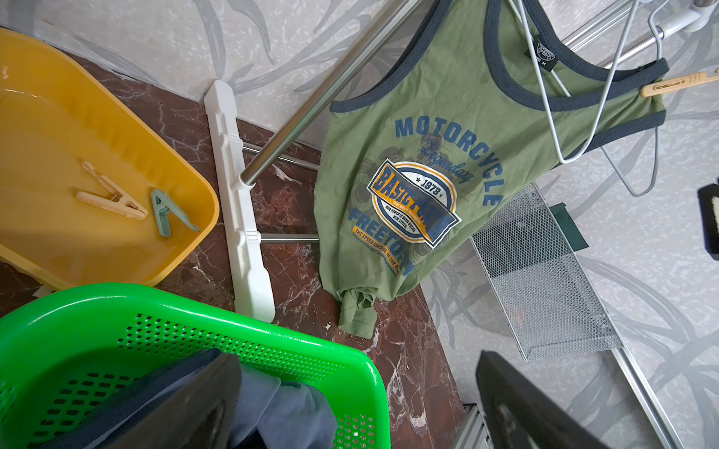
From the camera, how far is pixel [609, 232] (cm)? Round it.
Close to 58 cm.
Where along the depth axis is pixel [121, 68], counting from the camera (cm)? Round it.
Somewhere near 36 cm.
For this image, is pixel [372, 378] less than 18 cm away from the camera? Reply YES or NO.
NO.
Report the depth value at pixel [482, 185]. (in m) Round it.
Close to 0.37 m.
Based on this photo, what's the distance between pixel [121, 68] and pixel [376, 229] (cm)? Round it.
About 45 cm apart.
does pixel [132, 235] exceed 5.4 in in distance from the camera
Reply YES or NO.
YES.
